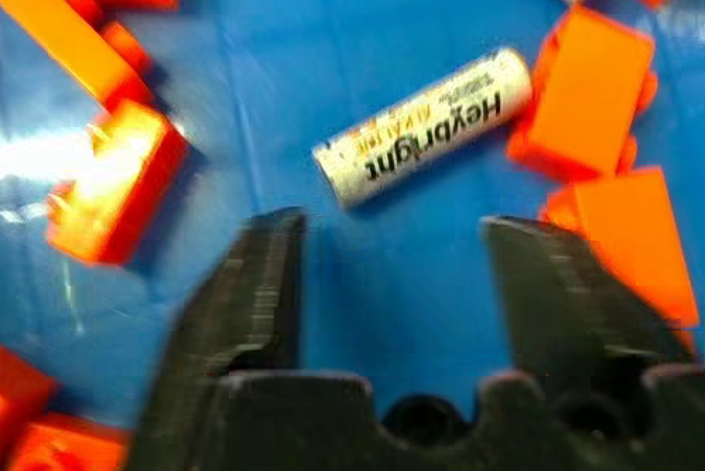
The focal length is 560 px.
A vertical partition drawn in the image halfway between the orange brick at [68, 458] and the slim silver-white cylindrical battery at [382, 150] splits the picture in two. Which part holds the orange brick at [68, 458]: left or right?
Left.
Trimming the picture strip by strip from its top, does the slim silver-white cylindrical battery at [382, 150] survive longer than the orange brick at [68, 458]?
No.
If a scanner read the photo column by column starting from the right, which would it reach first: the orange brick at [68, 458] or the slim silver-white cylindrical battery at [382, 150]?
The slim silver-white cylindrical battery.
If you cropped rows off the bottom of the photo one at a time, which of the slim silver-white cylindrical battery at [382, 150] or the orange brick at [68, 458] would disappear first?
The orange brick.
